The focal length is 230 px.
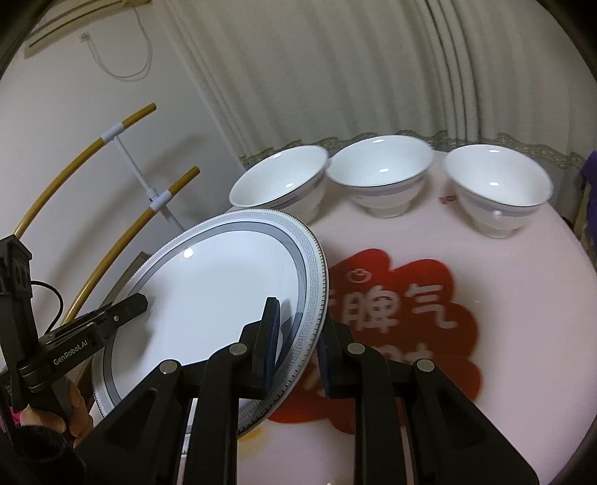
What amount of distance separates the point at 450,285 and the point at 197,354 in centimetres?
19.1

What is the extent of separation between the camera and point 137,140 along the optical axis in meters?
1.048

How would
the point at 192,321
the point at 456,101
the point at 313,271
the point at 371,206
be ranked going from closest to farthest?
1. the point at 313,271
2. the point at 192,321
3. the point at 371,206
4. the point at 456,101

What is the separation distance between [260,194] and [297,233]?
0.605 ft

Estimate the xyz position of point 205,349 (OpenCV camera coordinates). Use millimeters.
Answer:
(-53, 61, 120)

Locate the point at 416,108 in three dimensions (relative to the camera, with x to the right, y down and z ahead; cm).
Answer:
(52.5, -58.9, 73.8)

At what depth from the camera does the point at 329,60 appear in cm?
75.0

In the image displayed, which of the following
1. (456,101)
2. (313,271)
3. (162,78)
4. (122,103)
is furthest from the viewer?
(162,78)

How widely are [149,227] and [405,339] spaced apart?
1448 mm

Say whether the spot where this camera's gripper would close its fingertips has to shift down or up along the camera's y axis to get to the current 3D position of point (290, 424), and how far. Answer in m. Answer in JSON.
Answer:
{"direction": "down", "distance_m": 0.090}

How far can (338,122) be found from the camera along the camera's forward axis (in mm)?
1003

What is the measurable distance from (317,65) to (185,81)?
1006 millimetres

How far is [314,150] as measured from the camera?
25.8cm

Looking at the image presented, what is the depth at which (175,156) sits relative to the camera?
4.189ft

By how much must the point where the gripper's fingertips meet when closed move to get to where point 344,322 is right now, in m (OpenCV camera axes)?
(0.042, 0.027, 0.053)

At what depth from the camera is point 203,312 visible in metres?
0.137

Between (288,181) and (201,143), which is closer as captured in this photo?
(288,181)

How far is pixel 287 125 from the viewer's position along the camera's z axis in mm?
1162

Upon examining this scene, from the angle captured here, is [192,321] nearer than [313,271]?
No

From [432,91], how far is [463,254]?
0.893 meters

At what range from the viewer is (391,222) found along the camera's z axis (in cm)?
22.7

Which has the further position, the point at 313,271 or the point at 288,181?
the point at 288,181

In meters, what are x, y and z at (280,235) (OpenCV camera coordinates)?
(-0.008, -0.007, 0.141)

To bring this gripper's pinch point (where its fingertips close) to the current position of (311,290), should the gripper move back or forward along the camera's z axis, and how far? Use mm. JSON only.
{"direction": "back", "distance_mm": 25}

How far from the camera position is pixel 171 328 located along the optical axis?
0.135 metres

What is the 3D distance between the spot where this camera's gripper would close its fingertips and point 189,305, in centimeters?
7.5

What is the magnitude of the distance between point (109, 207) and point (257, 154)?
0.993 metres
